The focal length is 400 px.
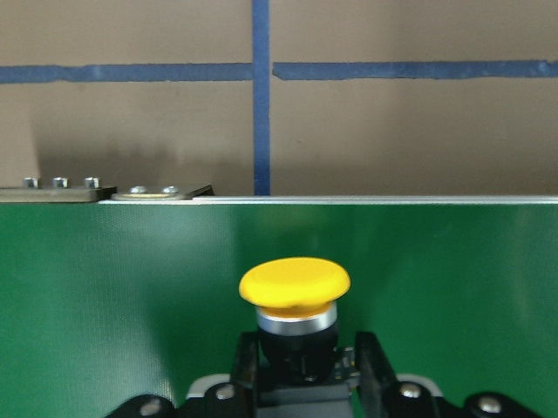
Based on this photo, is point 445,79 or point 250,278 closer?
point 250,278

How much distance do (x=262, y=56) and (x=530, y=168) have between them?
0.579ft

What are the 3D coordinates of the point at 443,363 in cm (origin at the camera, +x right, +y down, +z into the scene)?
(7.8, 7.4, 19.4)

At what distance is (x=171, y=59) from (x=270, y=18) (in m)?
0.06

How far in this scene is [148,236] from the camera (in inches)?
7.31

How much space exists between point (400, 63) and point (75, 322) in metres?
0.22

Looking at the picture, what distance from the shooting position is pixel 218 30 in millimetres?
237

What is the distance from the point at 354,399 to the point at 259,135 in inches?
6.04

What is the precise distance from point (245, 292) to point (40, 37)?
205 mm

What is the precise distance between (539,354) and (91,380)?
0.22 meters

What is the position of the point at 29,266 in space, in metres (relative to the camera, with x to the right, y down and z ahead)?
(-0.117, 0.026, 0.187)

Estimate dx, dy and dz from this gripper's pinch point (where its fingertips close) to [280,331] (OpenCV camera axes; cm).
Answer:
(-1.3, -1.5, -1.7)

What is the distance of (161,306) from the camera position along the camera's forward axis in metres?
0.19

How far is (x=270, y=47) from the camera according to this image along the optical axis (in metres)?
0.24

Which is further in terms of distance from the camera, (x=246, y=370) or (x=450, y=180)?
(x=450, y=180)

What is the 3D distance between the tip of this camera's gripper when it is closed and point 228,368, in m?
0.05

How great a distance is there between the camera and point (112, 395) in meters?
0.20

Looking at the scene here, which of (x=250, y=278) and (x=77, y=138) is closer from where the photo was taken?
(x=250, y=278)

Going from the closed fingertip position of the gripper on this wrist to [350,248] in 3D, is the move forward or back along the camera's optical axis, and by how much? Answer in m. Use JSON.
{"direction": "forward", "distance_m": 0.026}

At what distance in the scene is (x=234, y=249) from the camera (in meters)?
0.19

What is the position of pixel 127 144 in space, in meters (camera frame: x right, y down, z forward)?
(-0.094, -0.040, 0.248)

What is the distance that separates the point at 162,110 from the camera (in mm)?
244

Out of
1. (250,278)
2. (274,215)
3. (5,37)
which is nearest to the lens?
(250,278)

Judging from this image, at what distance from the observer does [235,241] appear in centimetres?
18.6

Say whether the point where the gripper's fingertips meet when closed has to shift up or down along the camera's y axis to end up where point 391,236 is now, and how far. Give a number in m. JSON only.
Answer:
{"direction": "up", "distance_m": 0.046}

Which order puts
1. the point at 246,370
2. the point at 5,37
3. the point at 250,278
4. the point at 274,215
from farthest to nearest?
the point at 5,37 > the point at 274,215 > the point at 250,278 > the point at 246,370

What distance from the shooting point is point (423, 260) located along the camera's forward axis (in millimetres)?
187
